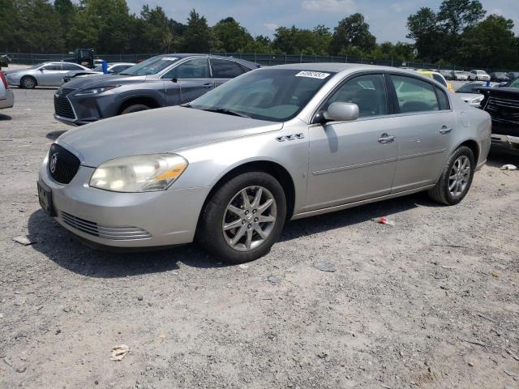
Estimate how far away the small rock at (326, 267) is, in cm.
383.4
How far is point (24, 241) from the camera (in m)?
3.976
